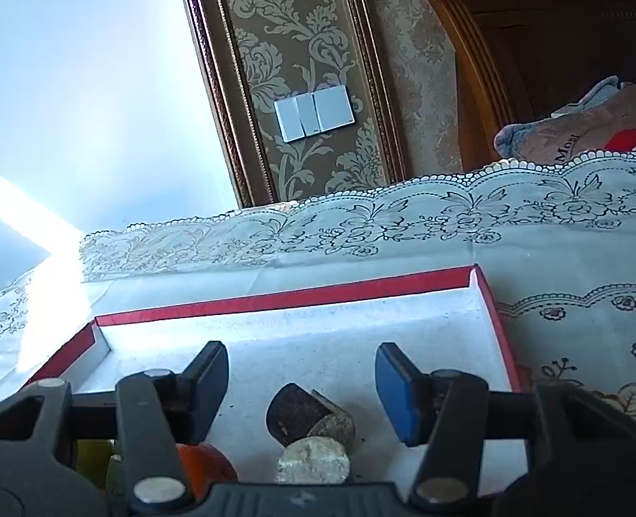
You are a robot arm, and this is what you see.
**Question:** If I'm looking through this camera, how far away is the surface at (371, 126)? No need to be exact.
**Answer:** Close to 107 cm.

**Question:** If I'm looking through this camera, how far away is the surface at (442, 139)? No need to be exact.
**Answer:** Close to 123 cm.

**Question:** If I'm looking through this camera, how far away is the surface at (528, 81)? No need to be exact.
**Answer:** Close to 118 cm.

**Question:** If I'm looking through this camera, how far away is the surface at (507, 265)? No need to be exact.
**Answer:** Close to 38 cm.

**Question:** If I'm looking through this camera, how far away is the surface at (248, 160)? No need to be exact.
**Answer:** Close to 95 cm.

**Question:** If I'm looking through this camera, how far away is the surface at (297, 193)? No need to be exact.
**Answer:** Close to 103 cm.

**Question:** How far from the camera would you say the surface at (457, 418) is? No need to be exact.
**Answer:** The camera is 8 cm from the surface at (457, 418).

